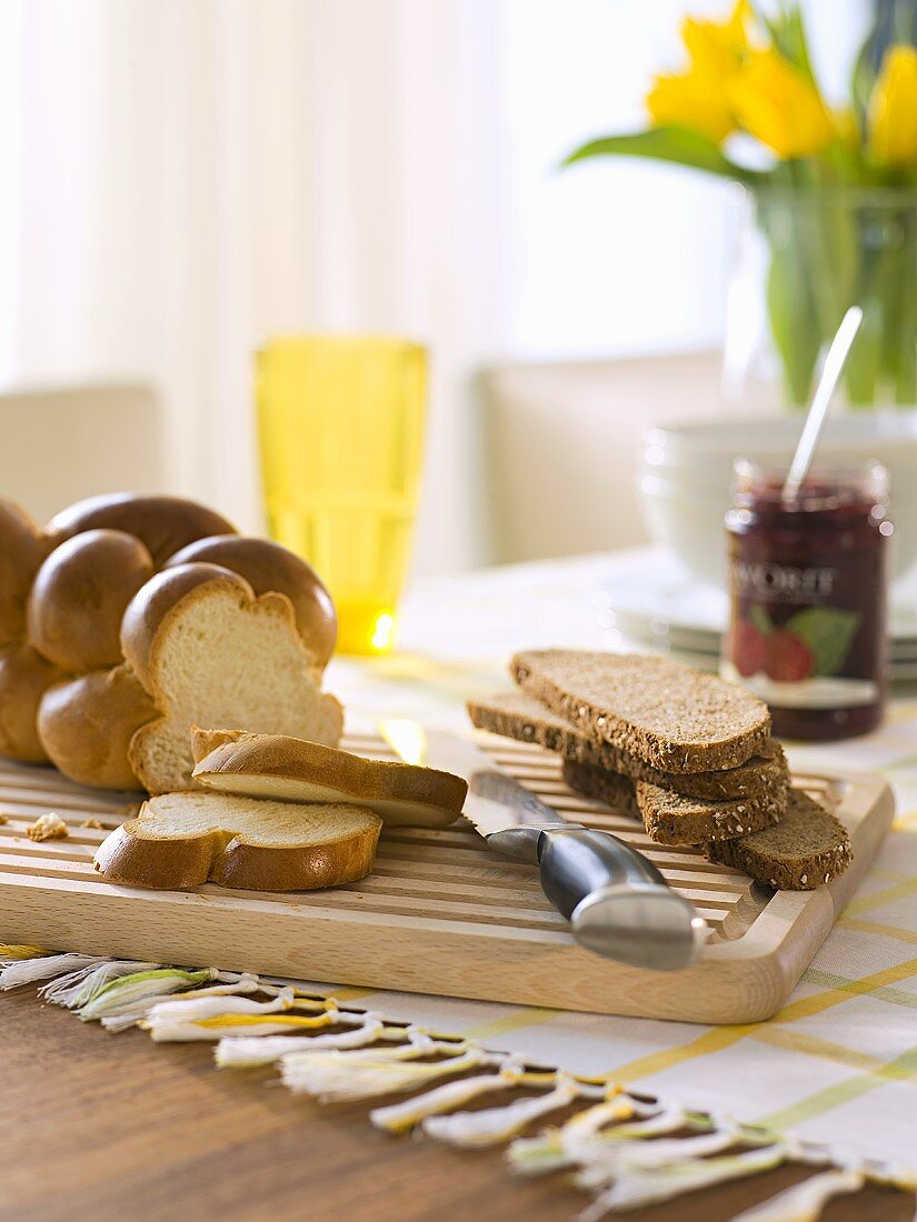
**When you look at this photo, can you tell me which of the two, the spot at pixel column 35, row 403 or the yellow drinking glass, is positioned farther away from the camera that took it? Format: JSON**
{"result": "spot at pixel column 35, row 403"}

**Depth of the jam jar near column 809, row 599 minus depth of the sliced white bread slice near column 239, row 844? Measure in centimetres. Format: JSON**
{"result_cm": 19.6}

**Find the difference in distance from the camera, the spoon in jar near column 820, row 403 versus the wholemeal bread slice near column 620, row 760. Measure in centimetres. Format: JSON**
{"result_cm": 19.5}

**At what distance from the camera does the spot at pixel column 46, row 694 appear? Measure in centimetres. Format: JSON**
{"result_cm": 95.1}

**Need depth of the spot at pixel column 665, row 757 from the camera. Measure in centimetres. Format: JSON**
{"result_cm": 84.4}

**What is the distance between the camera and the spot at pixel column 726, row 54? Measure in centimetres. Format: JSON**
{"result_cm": 129.8}

